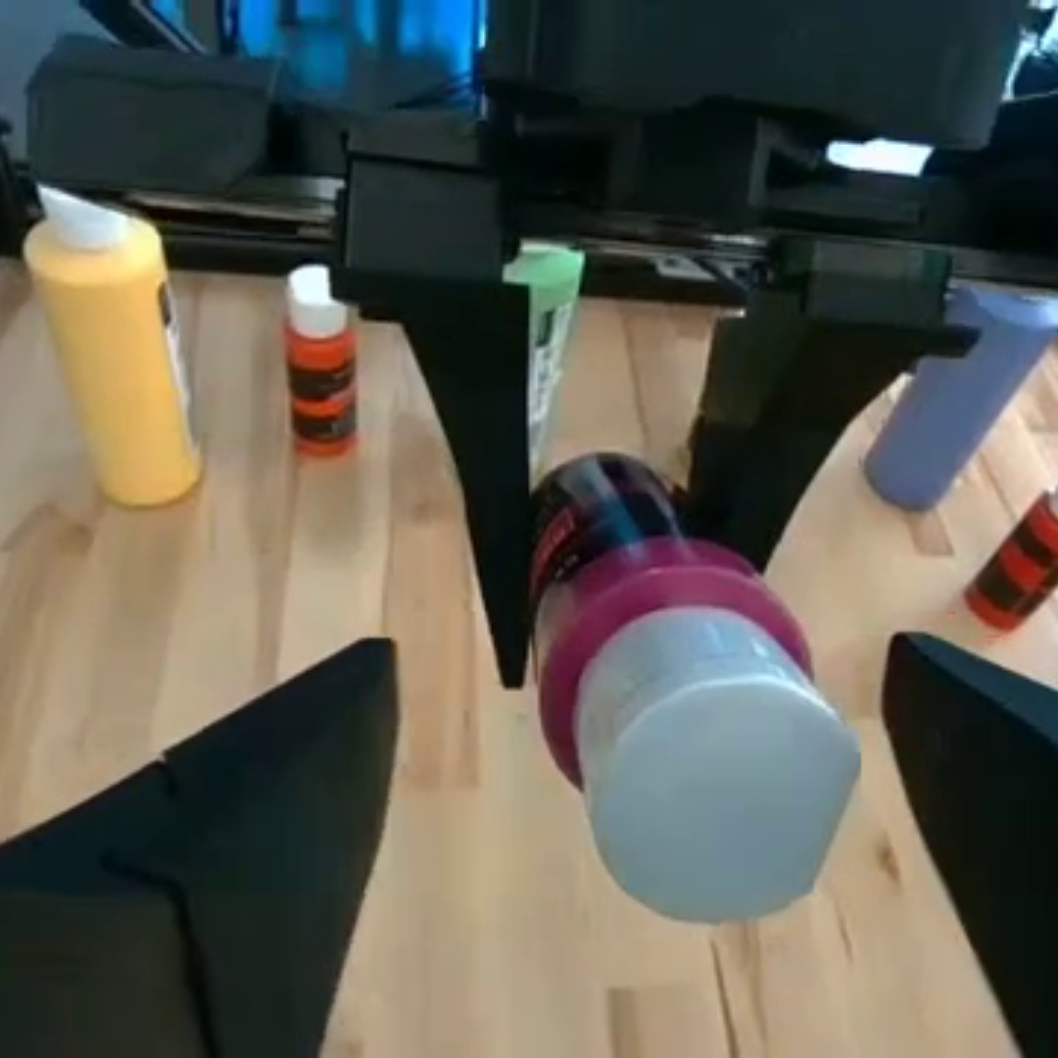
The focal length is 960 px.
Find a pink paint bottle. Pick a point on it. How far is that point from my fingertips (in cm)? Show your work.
Where the fingertips would meet: pixel (666, 681), depth ≈ 10.9 cm
Pink paint bottle: pixel (700, 739), depth ≈ 8.9 cm
Forward = object depth − fingertip depth = 8.9 − 10.9 = -2.0 cm
Right of the fingertips ≈ 0.1 cm
Down from the fingertips ≈ 0.2 cm
Total distance = √(forward² + right² + down²) = √((-2.0)² + 0.1² + 0.2²) = 2.0 cm
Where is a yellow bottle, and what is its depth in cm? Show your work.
Location: (92, 248)
Edge pixels: (60, 359), (175, 322)
Span in the image = √((175 − 60)² + (359 − 322)²) = 121 px
Physical span ≈ 4.8 cm
Depth = focal length × physical span / span in the image = 960 × 4.8 / 121 = 38.1 cm
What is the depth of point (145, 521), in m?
0.453
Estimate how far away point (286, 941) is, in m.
0.074
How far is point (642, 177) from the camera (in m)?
0.140
